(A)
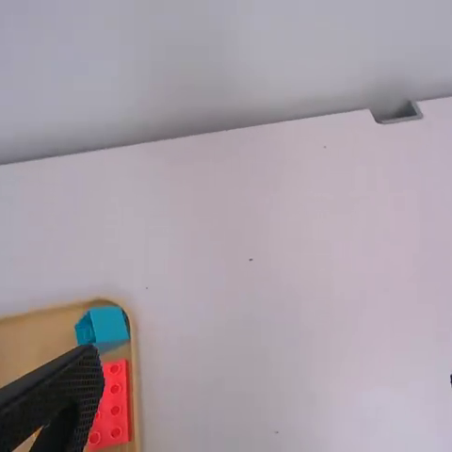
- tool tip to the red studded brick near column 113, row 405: 26.2cm
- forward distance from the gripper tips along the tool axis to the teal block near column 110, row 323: 17.9cm
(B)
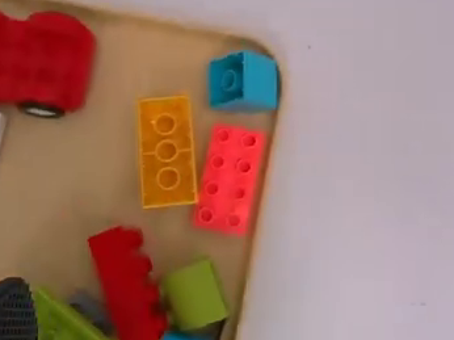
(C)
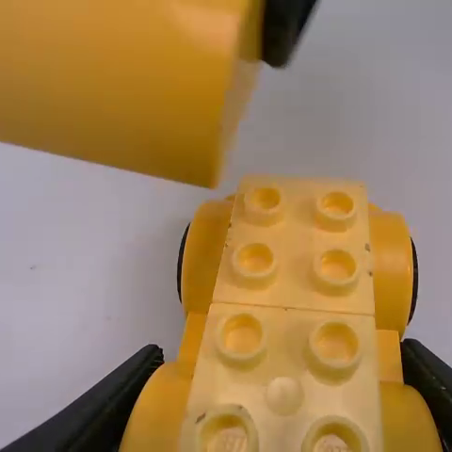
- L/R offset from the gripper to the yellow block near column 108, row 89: 2.1cm left
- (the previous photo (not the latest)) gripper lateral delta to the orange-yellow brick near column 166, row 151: 6.8cm left
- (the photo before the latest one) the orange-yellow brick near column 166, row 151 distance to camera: 30.1cm
